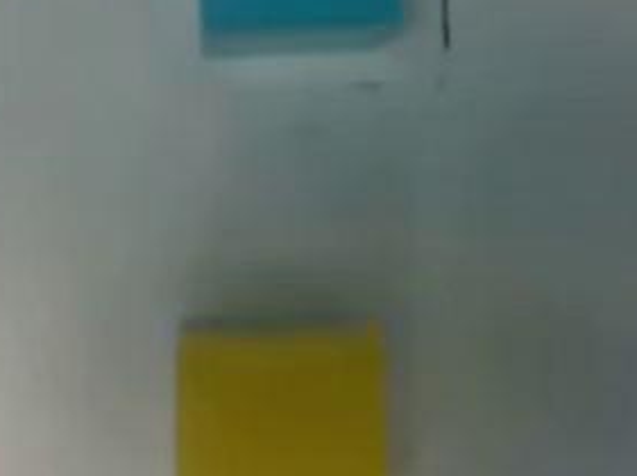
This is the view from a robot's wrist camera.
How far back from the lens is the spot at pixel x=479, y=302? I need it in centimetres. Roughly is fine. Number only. 30
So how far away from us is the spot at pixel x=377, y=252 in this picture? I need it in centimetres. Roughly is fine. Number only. 30
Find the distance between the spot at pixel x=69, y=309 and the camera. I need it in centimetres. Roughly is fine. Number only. 29
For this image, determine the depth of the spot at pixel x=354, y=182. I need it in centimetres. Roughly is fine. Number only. 30
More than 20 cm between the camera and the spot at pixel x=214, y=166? Yep
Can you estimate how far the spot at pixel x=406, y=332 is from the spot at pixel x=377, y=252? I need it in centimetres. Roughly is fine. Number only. 2
